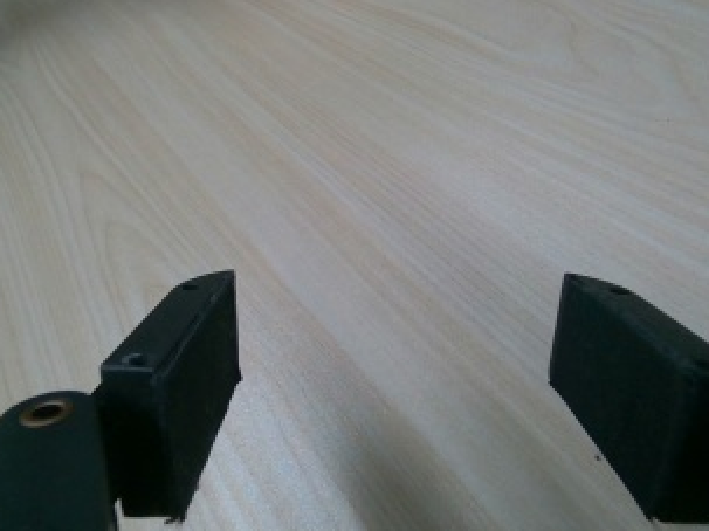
### Is the distance from the camera to the spot at (218,36) smaller than the distance from the camera to the spot at (686,143)?
No

### Let me know the depth of the spot at (169,141).
Around 21.9 cm

### Calculate the distance from the spot at (452,471) to the spot at (644,169).
Around 10.4 cm

### Depth to the spot at (644,169), please.
Around 15.1 cm

